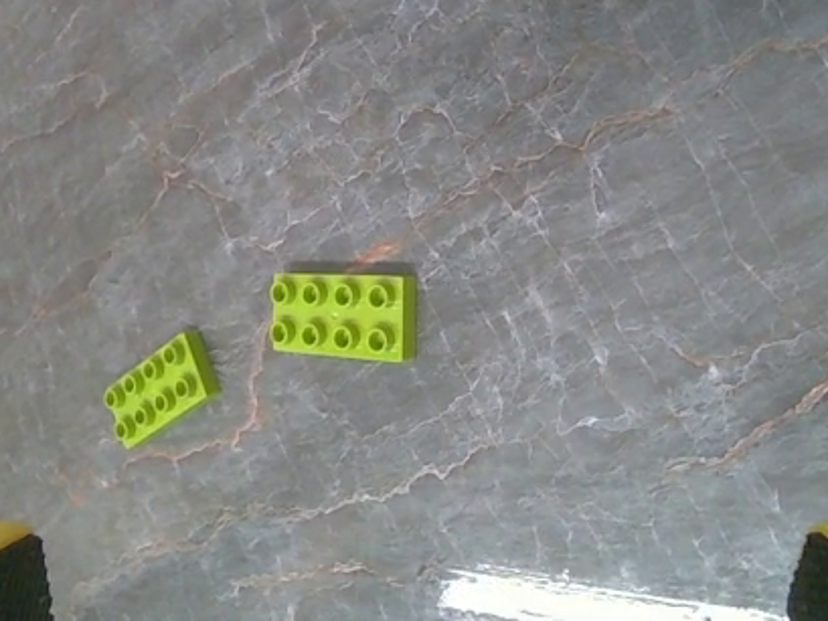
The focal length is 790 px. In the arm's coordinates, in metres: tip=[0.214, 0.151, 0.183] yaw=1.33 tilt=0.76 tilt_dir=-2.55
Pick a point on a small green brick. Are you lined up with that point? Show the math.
Small green brick: pixel (171, 383)
Spot straight below the gripper: (747, 393)
Error right in the picture ~ -0.242 m
Error up in the picture ~ -0.012 m
Picture right, in the arm's axes = (cos(yaw), sin(yaw)) = (cos(1.33), sin(1.33)) = (0.238, 0.971)
Picture up, in the arm's axes = (-sin(yaw), cos(yaw)) = (-0.971, 0.238)
Move = error right * picture right + error up * picture up = -0.242 * (0.238, 0.971) + (-0.012) * (-0.971, 0.238) = (-0.046, -0.238) m
Goal = tip + move = (0.214, 0.151) + (-0.046, -0.238) = (0.168, -0.087) m
Distance to move = sqrt((-0.046)**2 + (-0.238)**2) = 0.242 m
Lined up (within 0.02 m)? 0.242 >= 0.02, so no
